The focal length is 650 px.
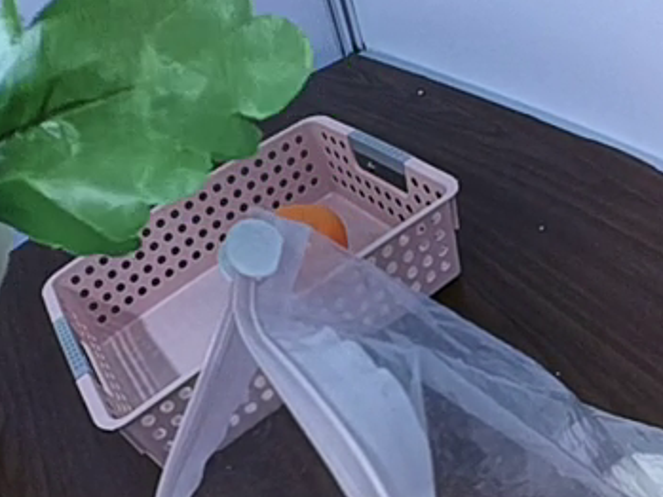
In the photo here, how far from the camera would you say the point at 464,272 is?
1.644ft

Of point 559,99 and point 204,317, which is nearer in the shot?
point 204,317

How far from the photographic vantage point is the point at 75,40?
0.127m

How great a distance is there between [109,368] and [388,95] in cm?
48.1

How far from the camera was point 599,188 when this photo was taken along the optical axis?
0.536 meters

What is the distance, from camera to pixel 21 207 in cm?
13.0

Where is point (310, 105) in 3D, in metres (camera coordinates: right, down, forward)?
(-0.029, -0.184, 0.817)

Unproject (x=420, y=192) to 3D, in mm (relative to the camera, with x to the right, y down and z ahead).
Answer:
(68, -43, 487)

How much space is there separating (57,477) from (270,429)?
185 mm

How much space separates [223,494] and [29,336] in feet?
1.068

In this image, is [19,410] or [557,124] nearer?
[19,410]

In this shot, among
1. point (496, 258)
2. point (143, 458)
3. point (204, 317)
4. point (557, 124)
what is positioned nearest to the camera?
point (143, 458)

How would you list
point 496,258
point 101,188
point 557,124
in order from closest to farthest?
point 101,188 → point 496,258 → point 557,124

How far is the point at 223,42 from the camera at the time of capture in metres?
0.130

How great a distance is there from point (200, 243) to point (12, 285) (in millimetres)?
290

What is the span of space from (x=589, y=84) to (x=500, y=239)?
217mm

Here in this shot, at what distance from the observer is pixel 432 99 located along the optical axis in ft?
2.448

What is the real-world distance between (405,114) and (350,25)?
0.283 metres

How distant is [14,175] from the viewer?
128 mm

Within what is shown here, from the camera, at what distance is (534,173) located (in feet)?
1.894

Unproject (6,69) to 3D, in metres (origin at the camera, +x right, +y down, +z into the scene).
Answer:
(-0.073, -0.041, 0.128)

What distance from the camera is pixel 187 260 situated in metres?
0.582

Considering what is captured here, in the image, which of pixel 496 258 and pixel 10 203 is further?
pixel 496 258
